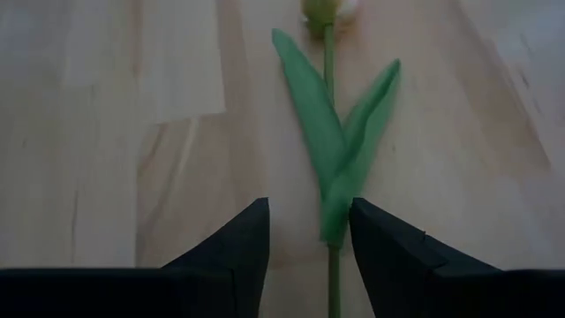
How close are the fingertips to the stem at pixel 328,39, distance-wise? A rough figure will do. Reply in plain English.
approx 3 in
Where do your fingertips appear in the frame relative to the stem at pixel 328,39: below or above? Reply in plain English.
The fingertips appear below the stem at pixel 328,39 in the frame.
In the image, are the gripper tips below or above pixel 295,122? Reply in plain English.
In the image, the gripper tips are below pixel 295,122.
